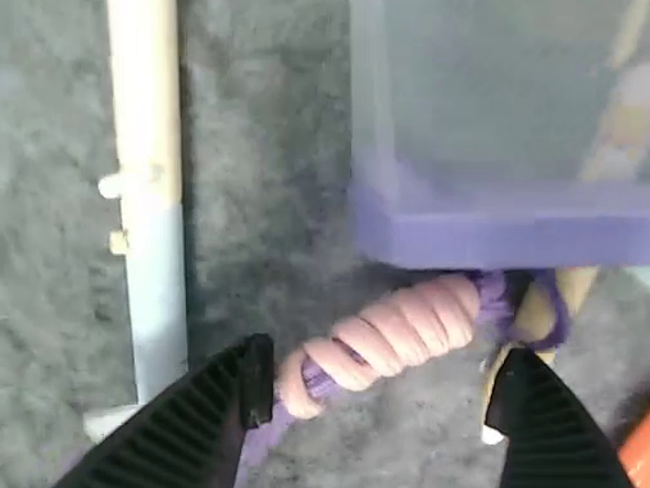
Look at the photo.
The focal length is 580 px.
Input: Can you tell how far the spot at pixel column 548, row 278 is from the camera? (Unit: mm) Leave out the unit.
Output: 121
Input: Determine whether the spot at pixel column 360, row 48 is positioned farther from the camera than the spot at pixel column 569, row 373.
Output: No.
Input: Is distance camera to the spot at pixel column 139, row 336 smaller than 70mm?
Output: No.
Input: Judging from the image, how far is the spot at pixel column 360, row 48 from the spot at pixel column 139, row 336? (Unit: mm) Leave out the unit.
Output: 77
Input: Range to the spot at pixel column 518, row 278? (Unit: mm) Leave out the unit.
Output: 128
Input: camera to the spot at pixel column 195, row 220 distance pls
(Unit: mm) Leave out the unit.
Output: 127
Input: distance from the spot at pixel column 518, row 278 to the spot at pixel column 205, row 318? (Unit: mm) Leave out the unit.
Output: 72
